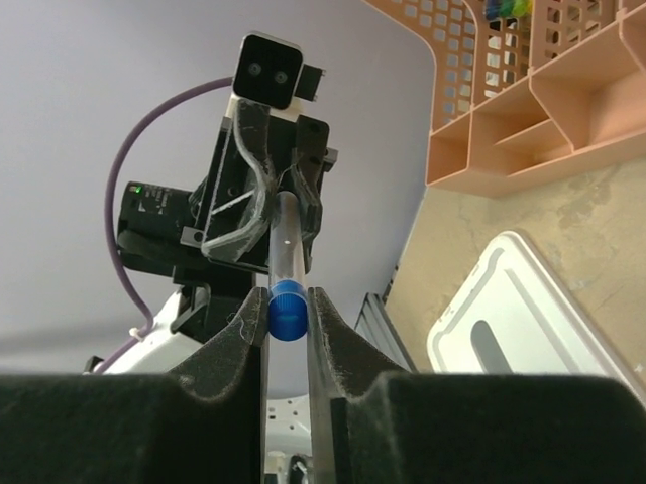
Check which of point (587, 343) and point (19, 214) is farther from the camera. Reply in plain English. Of point (587, 343) and point (19, 214), the one with the larger depth is point (19, 214).
I want to know how far point (612, 197) is from the camera. In inches, please. Reply in plain English. The depth of point (612, 197) is 15.4 inches.
Point (258, 458) further away than point (519, 333)? True or false? False
Tell me how far into the scene point (425, 137) sits, measured from the camera. In inches, please. Reply in plain English. Along the camera's viewing axis, point (425, 137) is 28.6 inches out.
Report the point-to-point distance between point (519, 333) and point (587, 343). In inches, please. Reply in plain English. The vector from point (519, 333) to point (587, 343) has a length of 3.2 inches.
How far does the camera sit from point (272, 380), in inches? Reply in plain English. Point (272, 380) appears at a camera distance of 35.4 inches.
